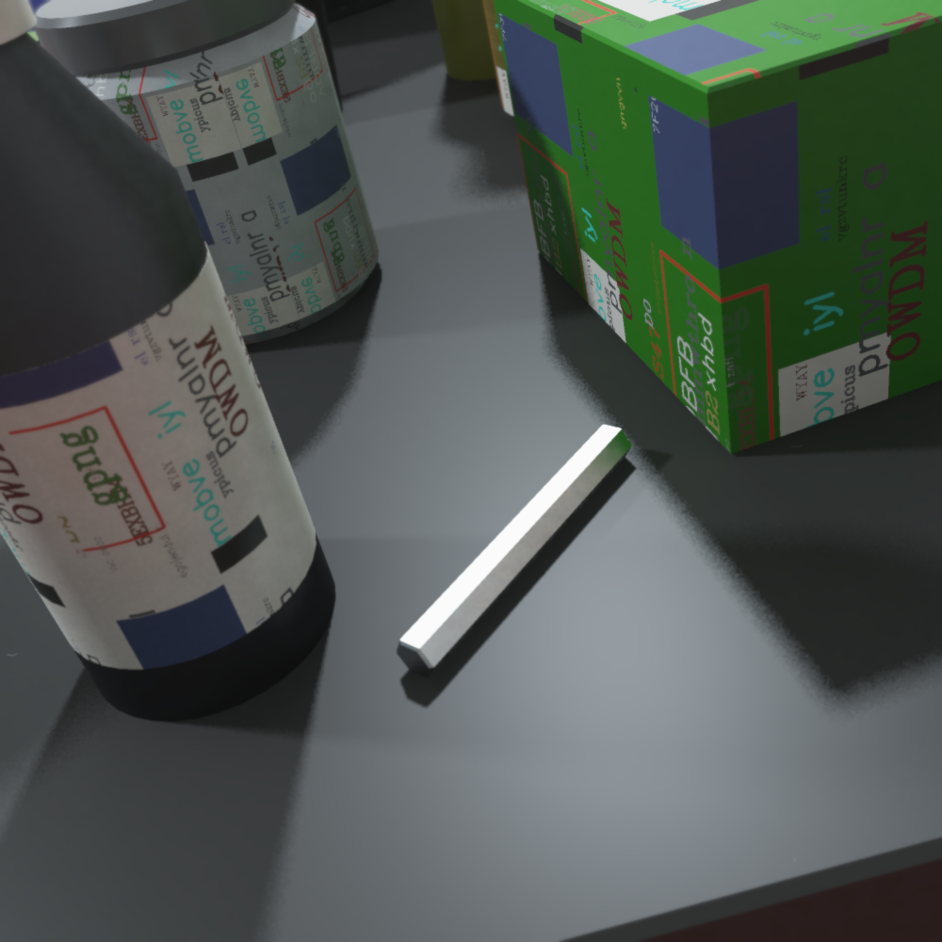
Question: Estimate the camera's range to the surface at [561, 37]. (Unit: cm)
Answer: 24.4

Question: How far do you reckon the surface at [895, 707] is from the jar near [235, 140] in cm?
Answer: 21.8

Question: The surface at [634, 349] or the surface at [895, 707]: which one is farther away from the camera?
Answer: surface at [634, 349]

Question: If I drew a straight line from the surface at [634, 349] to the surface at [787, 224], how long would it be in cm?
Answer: 7.3

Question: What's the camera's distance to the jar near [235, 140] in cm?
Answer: 28.1

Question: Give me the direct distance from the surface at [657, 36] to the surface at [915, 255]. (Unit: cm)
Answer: 7.0

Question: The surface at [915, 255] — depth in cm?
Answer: 21.3

